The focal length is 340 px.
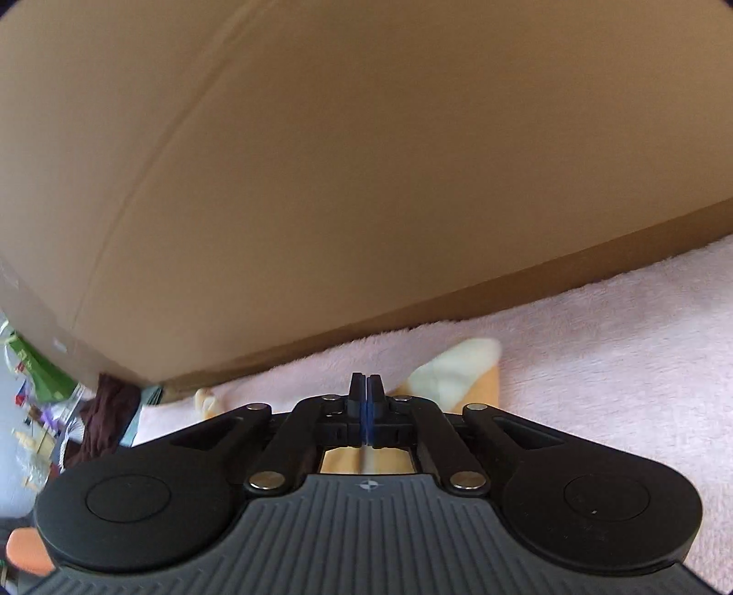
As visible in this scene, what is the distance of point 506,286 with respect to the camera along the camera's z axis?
6.29 inches

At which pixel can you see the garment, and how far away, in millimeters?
(458, 371), 135 millimeters

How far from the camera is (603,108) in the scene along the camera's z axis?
0.293 ft

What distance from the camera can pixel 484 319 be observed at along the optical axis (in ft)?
0.52

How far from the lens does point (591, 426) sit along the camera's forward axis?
0.298ft

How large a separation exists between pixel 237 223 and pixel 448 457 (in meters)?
0.15

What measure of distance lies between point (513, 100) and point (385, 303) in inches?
5.12

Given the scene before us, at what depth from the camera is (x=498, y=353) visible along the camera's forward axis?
0.13 meters

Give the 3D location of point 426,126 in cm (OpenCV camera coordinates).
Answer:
(2.0, -6.4, 11.3)

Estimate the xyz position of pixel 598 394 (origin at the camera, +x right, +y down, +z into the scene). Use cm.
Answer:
(7.9, 3.3, 9.6)

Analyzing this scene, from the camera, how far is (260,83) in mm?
106

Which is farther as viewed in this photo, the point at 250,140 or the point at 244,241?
the point at 244,241

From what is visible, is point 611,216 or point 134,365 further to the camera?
point 134,365

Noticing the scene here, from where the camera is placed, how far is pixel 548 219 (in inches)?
5.31

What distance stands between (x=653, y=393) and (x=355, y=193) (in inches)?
5.55

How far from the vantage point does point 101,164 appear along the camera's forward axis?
0.14m

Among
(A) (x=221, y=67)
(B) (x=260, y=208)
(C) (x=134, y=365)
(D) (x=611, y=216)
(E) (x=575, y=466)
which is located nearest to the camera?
(E) (x=575, y=466)

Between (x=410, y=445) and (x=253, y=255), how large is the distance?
134 millimetres
